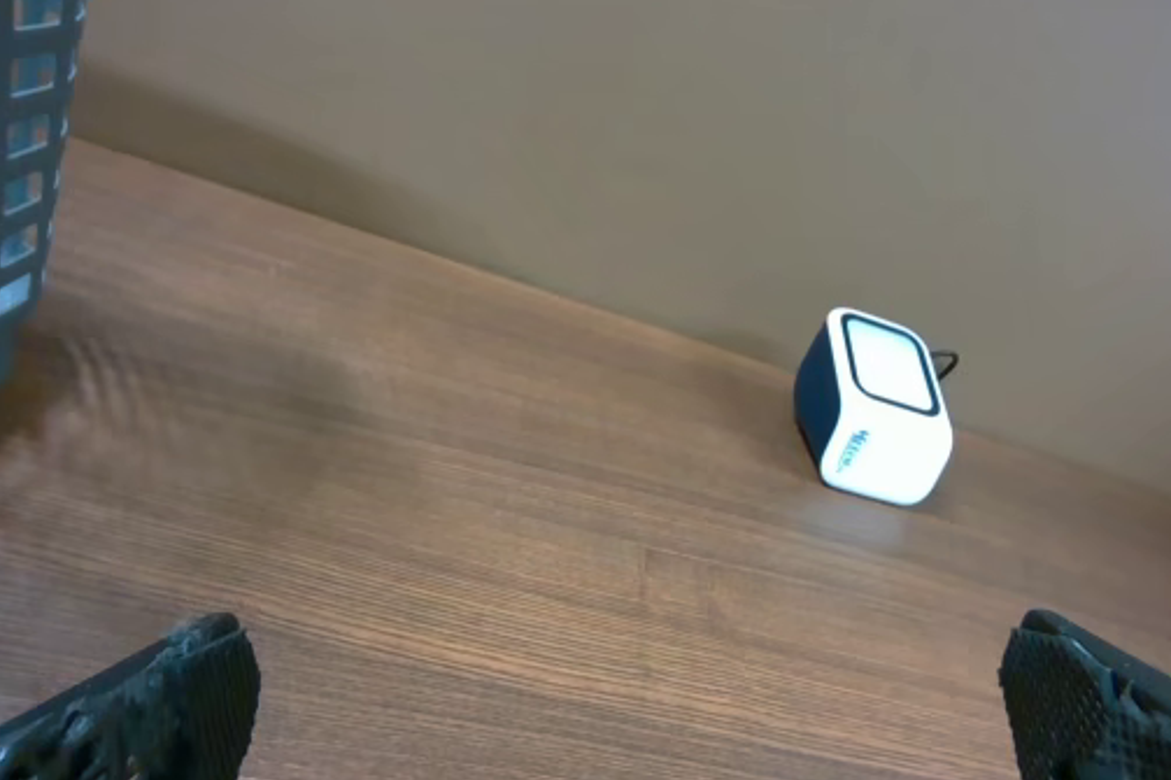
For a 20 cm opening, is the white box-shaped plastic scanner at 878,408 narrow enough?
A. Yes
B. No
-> A
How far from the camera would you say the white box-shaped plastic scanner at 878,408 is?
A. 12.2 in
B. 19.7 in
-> B
